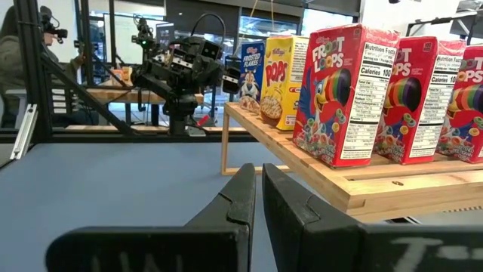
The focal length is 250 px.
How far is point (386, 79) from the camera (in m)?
0.21
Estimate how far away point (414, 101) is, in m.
0.24
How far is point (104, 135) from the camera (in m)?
0.72
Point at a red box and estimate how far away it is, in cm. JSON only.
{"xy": [352, 49], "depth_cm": 20.6}
